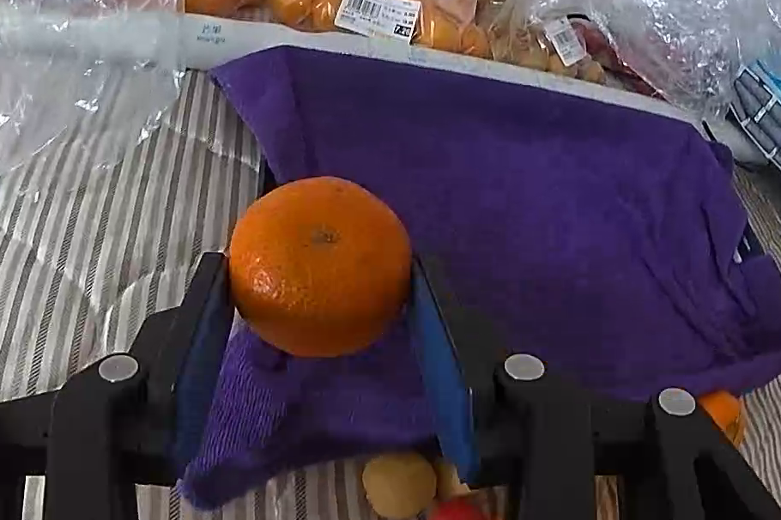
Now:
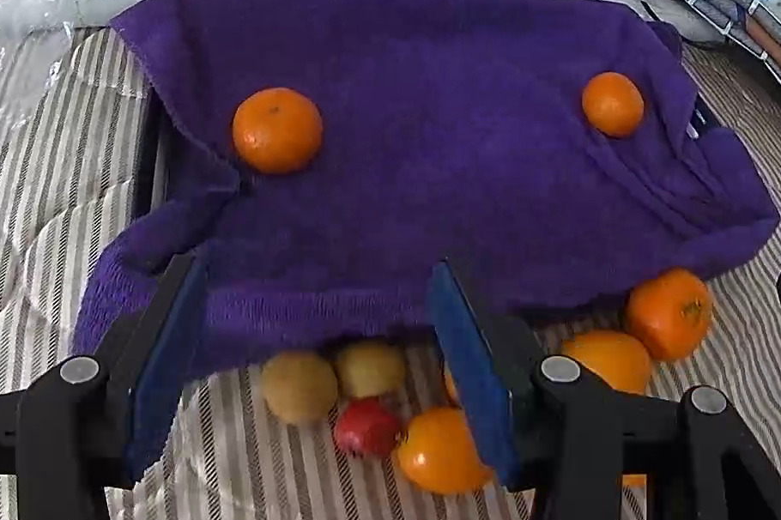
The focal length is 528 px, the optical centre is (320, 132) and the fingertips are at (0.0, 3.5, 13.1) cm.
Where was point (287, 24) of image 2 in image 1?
[391, 105]
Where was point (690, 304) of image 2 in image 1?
[729, 423]
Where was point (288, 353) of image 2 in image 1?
[391, 454]
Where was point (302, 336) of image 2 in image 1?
[396, 435]
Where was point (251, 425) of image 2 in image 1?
[345, 516]
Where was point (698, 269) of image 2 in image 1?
[734, 388]
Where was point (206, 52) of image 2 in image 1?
[310, 121]
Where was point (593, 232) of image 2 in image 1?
[644, 345]
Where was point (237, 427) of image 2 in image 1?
[331, 518]
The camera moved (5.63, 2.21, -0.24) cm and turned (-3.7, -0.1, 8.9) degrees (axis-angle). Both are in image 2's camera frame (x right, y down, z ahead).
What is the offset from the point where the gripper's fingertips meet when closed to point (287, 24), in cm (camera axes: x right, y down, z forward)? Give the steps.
In image 1: (391, 105)
Lens distortion: small
Corrected for the turn = (391, 105) rotated by (3.7, 0.1, -8.9) degrees = (385, 60)
Shift in x = 385 - 287 = 98 px
Pixels from centre = 385 - 320 = 65 px
Depth = (focal length · move right - pixels from centre · move ahead) / shift = (528 · 5.63 - 65 · (-0.24)) / 98 = (2972.64 - (-15.6)) / 98 = 2988.24 / 98 = 30.5 cm
Right of the camera = (x - centre x) · depth / focal length = (287 - 320) · 30.5 / 528 = -1.9 cm
Down from the camera = (y - centre y) · depth / focal length = (24 - 132) · 30.5 / 528 = -6.2 cm
Offset = (right, down, depth) - fingertips = (-1.9, -6.2, 30.5) - (0.0, 3.5, 13.1) = (-1.9, -9.7, 17.4) cm
Would the fingertips close on that exact spot? no
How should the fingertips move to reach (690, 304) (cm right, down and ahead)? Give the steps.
In image 1: (729, 423)
Lens distortion: too large to triangulate
Estimated depth ≈ 17.4 cm
Right of the camera ≈ 15.6 cm
Down from the camera ≈ 7.2 cm
Offset = (right, down, depth) - fingertips = (15.6, 7.2, 17.4) - (0.0, 3.5, 13.1) = (15.6, 3.7, 4.3) cm
Would the fingertips close on that exact spot? no
